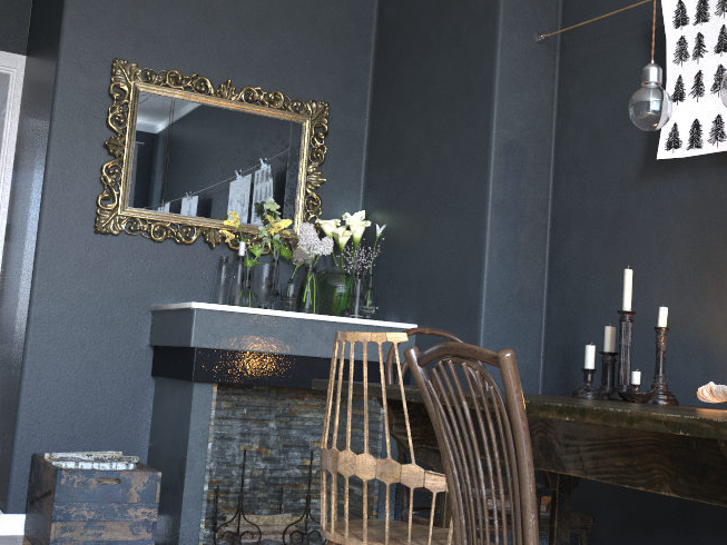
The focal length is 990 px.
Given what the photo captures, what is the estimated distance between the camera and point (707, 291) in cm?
319

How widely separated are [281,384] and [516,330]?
3.14ft

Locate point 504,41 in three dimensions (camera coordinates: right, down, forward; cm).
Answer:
(56, -92, 392)

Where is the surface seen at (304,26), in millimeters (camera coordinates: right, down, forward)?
(-284, -1190, 4740)

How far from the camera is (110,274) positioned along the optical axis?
14.0 ft

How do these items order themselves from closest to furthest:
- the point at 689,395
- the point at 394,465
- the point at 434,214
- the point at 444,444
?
1. the point at 444,444
2. the point at 394,465
3. the point at 689,395
4. the point at 434,214

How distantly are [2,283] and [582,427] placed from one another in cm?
363

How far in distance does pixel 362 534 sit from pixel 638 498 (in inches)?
55.1

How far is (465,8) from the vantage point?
4158mm

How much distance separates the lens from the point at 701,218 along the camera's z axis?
3245mm

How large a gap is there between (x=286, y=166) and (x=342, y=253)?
0.51 m

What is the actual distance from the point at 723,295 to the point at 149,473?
83.8 inches

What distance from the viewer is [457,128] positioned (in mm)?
4114

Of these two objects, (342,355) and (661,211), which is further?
(661,211)

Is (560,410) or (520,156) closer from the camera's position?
(560,410)

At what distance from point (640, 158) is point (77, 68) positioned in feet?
7.81

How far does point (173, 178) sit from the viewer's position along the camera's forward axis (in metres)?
4.38

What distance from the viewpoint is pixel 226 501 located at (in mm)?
4392

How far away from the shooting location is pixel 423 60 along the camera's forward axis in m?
4.44

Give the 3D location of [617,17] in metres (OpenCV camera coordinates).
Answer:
(0.97, -0.97, 3.74)

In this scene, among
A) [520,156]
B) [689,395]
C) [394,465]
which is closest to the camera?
[394,465]

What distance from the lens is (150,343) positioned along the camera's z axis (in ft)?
14.1

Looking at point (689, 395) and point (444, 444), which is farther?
point (689, 395)
